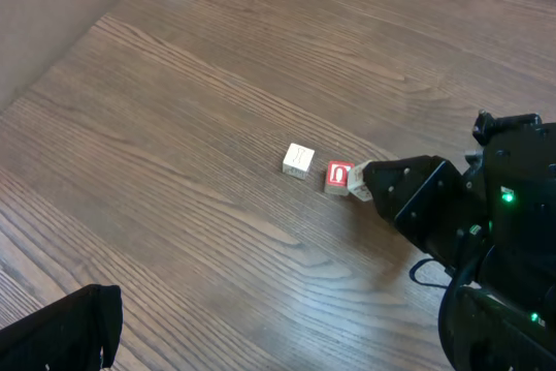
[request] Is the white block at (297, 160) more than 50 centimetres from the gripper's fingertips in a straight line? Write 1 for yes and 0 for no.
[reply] 0
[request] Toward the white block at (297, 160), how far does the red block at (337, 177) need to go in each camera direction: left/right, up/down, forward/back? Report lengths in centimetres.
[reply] left 4.6 centimetres, up 2.0 centimetres, forward 1.0 centimetres
